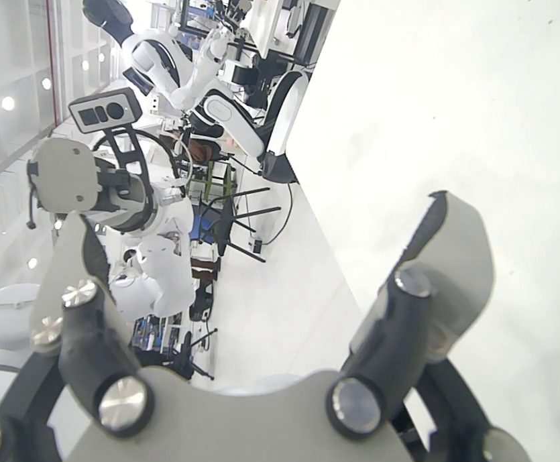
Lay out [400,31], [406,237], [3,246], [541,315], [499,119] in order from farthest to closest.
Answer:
[3,246] → [400,31] → [406,237] → [499,119] → [541,315]

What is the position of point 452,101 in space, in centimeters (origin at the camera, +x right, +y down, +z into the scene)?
(14.3, -11.1, 25.8)

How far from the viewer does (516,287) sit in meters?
0.204

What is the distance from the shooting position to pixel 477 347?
0.223 meters

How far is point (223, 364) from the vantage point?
3869 mm

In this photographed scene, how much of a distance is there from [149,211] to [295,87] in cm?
164.8

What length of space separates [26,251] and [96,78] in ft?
11.438

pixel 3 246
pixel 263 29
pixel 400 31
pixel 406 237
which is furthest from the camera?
pixel 3 246

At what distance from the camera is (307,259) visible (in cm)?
209.5

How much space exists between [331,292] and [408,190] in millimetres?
1546

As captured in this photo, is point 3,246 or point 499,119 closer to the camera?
point 499,119

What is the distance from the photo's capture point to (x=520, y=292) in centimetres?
20.3

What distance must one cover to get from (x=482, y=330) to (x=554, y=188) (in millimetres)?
98

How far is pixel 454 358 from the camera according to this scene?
0.774 feet

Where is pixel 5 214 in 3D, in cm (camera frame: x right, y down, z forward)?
(-449.4, -27.5, 446.0)

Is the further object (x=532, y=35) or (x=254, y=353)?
(x=254, y=353)

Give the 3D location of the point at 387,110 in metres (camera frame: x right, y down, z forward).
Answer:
(0.118, -0.134, 0.332)

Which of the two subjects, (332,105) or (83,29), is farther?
(83,29)

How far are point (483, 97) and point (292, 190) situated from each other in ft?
7.348

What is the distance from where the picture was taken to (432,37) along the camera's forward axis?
0.281m

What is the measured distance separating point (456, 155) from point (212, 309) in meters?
4.432

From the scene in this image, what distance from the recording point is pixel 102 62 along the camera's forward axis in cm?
513.6

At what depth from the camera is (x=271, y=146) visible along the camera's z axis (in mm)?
1891
